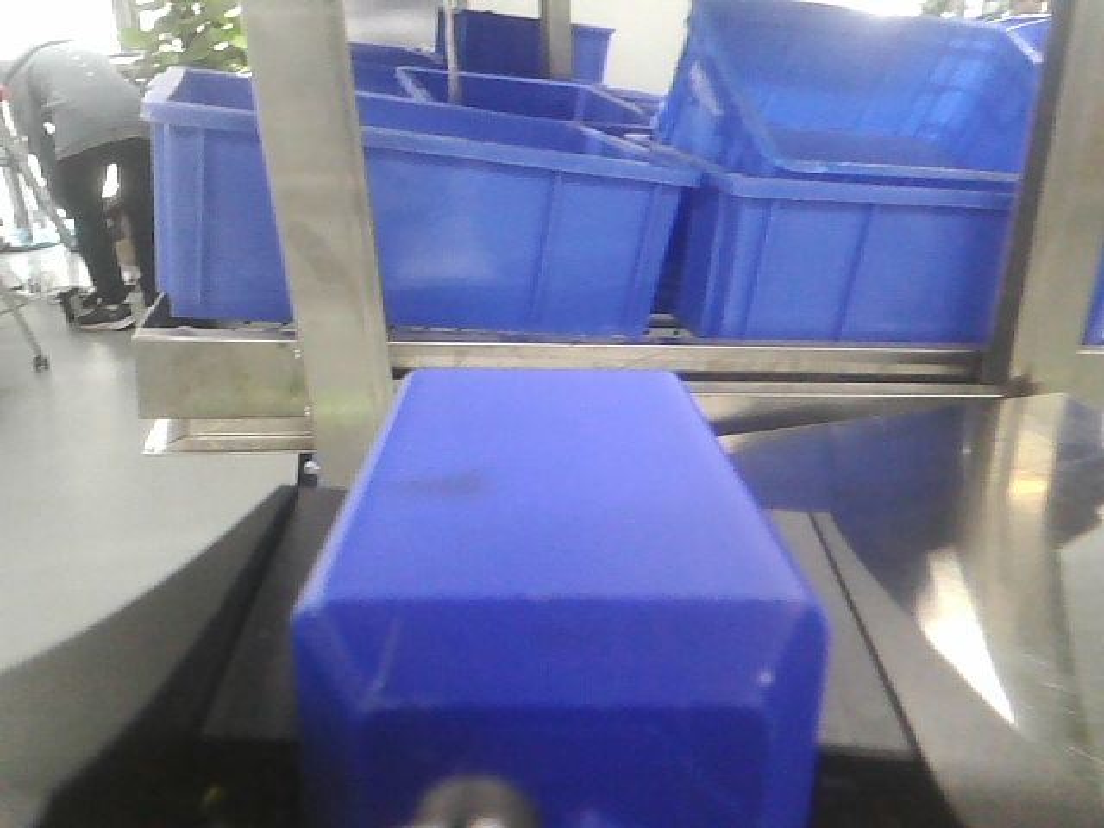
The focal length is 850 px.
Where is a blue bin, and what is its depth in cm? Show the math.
Pixel: (554, 608)
Edge pixels: (301, 598), (815, 598)
Apparent size = 815 - 301 = 514 px
Real size ≈ 4.1 cm
Depth = focal length · real size / apparent size = 850 · 4.1 / 514 = 6.8 cm
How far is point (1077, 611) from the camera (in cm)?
49.3
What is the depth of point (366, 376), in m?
0.656
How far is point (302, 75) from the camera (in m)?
0.561
